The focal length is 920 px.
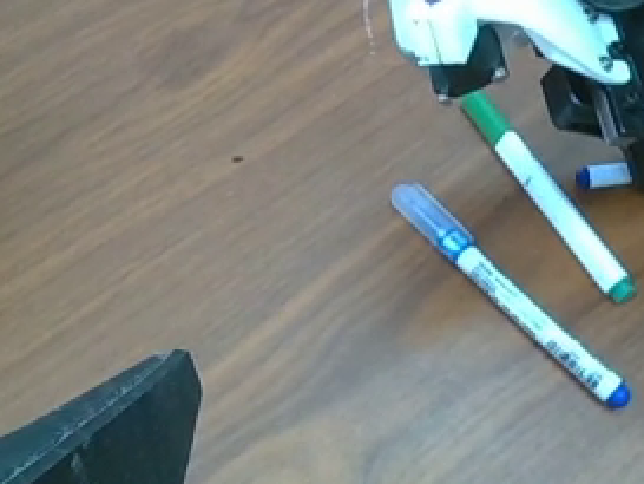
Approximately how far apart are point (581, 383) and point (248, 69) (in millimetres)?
215

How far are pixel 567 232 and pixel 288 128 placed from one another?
138 millimetres

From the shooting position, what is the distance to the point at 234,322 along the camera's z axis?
1.308ft

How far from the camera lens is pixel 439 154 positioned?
424mm

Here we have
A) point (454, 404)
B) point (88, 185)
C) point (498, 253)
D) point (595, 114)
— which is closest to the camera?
point (595, 114)

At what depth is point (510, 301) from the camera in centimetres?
38.1

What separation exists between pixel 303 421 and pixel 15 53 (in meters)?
0.230

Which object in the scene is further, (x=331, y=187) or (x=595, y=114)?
(x=331, y=187)

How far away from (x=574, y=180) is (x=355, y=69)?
0.119 meters

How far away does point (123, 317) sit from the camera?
404 millimetres

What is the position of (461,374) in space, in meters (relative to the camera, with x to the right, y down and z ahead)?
(0.058, 0.055, 0.380)

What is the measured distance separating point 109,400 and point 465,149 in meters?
0.320

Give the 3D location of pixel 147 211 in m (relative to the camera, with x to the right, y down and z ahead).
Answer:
(-0.075, -0.014, 0.424)

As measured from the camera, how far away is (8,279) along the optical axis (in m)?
0.417

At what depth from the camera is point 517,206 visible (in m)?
0.410

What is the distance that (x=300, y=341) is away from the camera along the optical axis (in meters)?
0.393

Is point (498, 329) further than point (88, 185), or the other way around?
point (88, 185)

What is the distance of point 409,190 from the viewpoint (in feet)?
1.345

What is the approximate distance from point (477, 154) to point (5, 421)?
22.7 centimetres

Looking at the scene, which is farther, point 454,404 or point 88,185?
point 88,185

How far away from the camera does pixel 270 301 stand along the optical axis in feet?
1.317

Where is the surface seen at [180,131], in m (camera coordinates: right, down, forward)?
(-0.064, -0.051, 0.440)

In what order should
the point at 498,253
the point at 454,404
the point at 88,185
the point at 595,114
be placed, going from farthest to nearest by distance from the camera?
the point at 88,185, the point at 498,253, the point at 454,404, the point at 595,114
